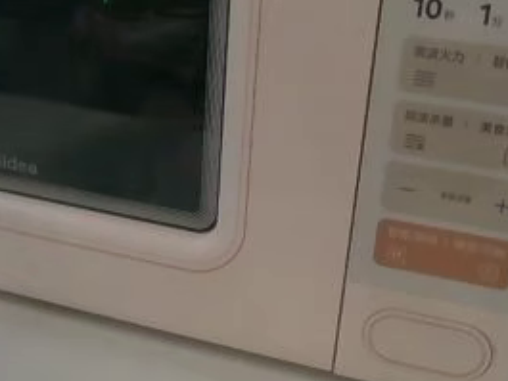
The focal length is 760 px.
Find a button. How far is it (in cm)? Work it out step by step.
Position in the image: (428, 339)
Opposite edges: (364, 328), (491, 358)
Size in the image = sqrt((491 - 364)^2 + (358 - 328)^2) = 130 px
True size ≈ 5.7 cm
Distance = focal length * true size / size in the image = 760 * 5.7 / 130 = 33.3 cm
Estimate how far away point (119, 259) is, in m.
0.377
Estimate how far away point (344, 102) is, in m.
0.312
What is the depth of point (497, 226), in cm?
30.9
